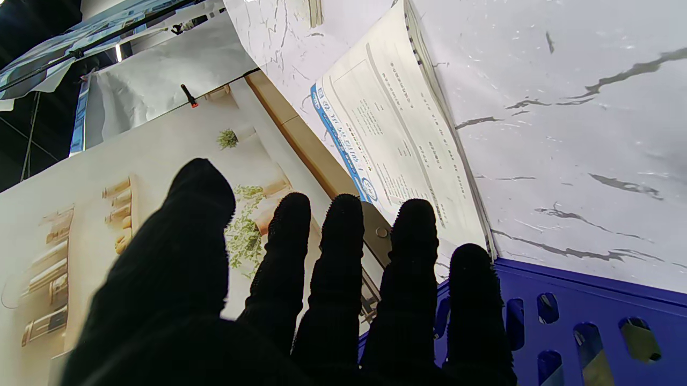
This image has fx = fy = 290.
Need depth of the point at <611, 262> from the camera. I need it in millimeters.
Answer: 151 millimeters.
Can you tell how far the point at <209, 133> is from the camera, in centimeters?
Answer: 100.6 centimeters.
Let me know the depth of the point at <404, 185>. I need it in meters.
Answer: 0.333 meters.
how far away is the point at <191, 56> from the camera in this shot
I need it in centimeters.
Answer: 230.4 centimeters.
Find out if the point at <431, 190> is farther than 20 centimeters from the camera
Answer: Yes.
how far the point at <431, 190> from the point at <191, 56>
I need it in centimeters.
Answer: 261.8 centimeters.
